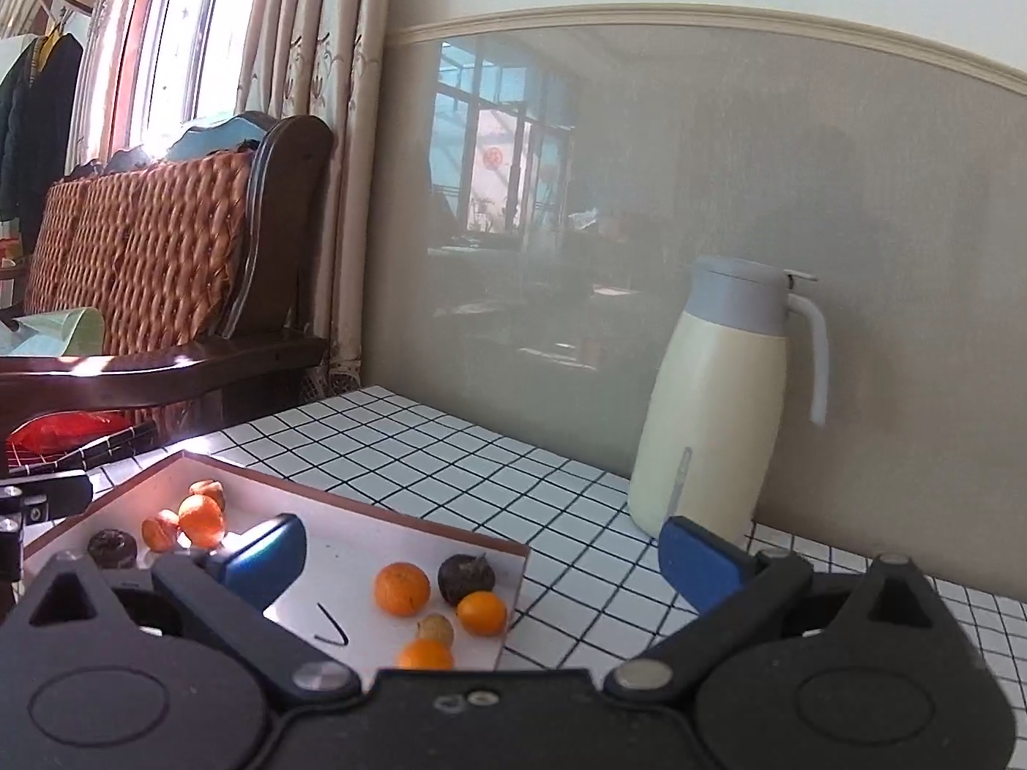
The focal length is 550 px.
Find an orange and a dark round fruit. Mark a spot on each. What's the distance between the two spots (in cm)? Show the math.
Orange: at (402, 585), depth ~ 35.6 cm
Dark round fruit: at (462, 576), depth ~ 37.7 cm
Offset across the image ~ 4.1 cm
Depth offset = 37.7 - 35.6 = 2.1 cm
Total distance = sqrt(offset across the image**2 + depth offset**2) = sqrt(4.1**2 + 2.1**2) = 4.6 cm
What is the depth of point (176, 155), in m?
0.905
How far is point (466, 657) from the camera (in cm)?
32.9
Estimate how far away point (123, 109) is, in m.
1.502
